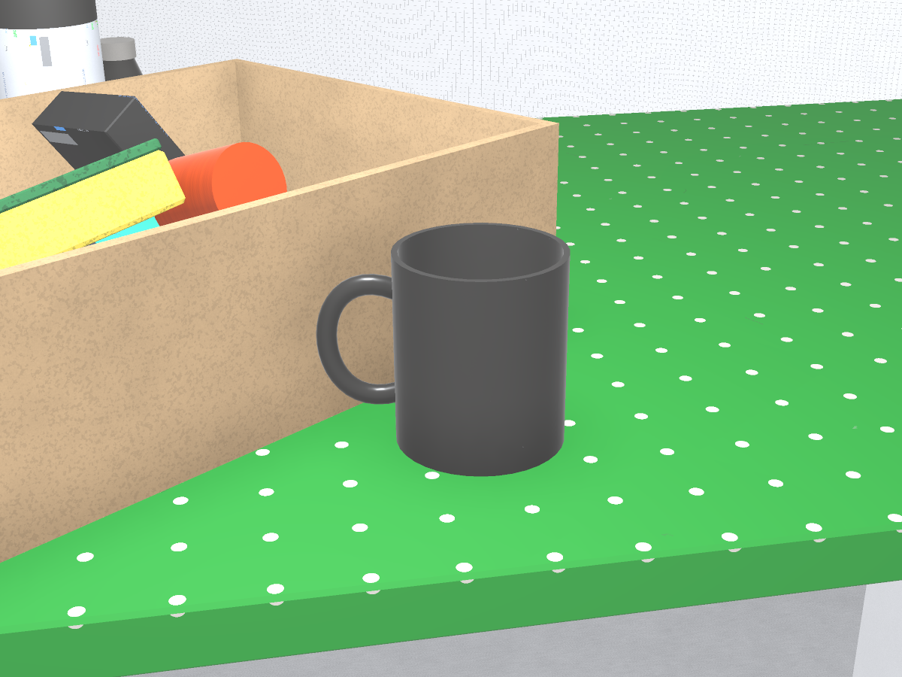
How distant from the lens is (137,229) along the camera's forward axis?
0.710 m

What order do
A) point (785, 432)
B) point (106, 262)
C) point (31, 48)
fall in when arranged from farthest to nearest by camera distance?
1. point (31, 48)
2. point (785, 432)
3. point (106, 262)

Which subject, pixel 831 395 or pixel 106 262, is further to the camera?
pixel 831 395

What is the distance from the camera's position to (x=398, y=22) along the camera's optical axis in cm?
410.1

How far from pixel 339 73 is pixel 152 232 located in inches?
151.90

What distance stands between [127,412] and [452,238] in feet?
0.582

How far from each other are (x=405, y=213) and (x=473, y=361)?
0.113m

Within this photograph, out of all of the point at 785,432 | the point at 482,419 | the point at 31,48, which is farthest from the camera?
the point at 31,48

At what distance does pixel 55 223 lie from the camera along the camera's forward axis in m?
0.580

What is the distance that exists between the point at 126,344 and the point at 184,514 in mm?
80

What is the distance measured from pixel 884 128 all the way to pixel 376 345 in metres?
0.739

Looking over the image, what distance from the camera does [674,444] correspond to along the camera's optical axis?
1.924 feet

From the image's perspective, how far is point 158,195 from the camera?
60.8cm

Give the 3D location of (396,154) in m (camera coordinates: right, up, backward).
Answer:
(-0.035, 0.118, -0.779)

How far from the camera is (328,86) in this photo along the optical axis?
0.806 metres

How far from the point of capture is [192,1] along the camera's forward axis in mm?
4378

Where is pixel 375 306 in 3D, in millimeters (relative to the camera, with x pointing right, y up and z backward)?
(-39, 16, -619)

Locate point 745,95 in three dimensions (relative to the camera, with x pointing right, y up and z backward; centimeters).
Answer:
(91.0, 75.2, -374.5)

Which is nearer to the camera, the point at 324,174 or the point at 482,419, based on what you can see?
the point at 482,419

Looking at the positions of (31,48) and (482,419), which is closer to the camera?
(482,419)

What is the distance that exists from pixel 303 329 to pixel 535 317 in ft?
0.393

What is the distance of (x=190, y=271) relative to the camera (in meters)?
0.528

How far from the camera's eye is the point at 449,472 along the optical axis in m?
0.562
